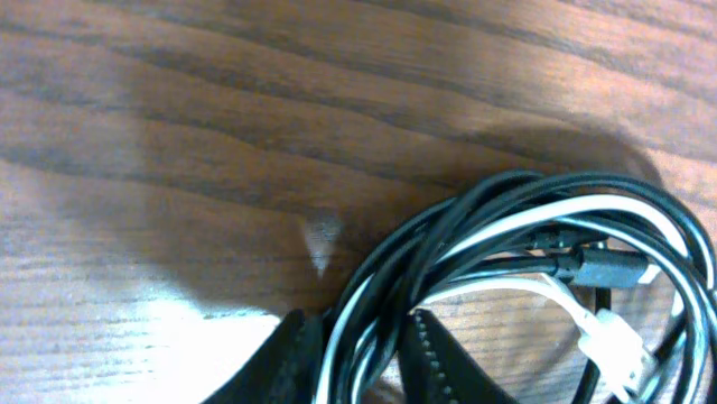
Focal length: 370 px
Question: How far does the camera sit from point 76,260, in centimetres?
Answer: 8.3

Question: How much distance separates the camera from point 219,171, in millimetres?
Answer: 85

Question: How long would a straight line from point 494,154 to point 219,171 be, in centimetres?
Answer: 7.3

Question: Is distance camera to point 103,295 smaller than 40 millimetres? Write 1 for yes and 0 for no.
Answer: 0

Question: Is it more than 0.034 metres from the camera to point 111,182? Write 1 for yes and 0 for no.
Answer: 1

